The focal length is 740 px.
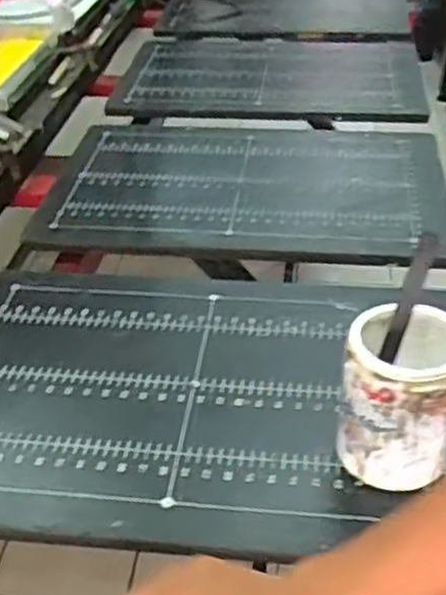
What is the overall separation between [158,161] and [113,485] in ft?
2.399

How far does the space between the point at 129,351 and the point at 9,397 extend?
0.152m

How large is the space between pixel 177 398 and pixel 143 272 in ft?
0.864

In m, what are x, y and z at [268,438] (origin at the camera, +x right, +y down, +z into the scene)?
(0.046, 0.144, 0.749)

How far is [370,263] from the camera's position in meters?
1.009

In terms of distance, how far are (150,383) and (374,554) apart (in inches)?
16.26

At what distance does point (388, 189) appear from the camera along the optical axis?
115.3 cm

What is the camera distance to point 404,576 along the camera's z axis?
1.333 ft

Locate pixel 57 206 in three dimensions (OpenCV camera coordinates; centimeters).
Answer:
(-24.8, -13.6, 113.4)

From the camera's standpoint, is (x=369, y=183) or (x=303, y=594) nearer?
(x=303, y=594)

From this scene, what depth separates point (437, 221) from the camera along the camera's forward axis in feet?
3.507

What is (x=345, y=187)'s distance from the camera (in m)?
1.145

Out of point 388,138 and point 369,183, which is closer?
point 369,183

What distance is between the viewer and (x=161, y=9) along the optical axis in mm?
2066

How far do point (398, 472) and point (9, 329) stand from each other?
49.0 centimetres

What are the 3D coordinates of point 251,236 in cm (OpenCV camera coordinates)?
(4.0, -8.4, 106.1)

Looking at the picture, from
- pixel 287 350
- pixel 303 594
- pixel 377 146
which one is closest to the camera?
pixel 303 594

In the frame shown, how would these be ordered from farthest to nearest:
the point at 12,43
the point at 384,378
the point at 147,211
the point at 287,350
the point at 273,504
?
the point at 12,43
the point at 147,211
the point at 287,350
the point at 273,504
the point at 384,378

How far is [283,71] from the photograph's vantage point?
1.659m

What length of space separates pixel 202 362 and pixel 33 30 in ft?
4.394

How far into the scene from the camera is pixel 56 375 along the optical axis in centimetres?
80.6

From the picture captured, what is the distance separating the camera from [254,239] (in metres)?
1.056

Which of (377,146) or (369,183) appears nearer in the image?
(369,183)
